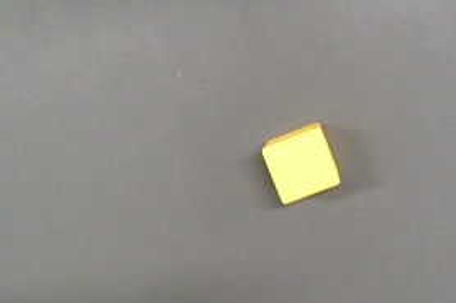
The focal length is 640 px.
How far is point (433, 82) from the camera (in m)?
0.553
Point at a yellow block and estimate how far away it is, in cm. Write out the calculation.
Location: (299, 156)
Edge pixels: (288, 132), (313, 193)
Size in pixels = sqrt((313 - 288)^2 + (193 - 132)^2) = 66 px
Real size ≈ 5.3 cm
Distance from the camera = focal length * real size / size in pixels = 640 * 5.3 / 66 = 51.4 cm
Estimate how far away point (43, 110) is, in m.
0.576
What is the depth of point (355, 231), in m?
0.574
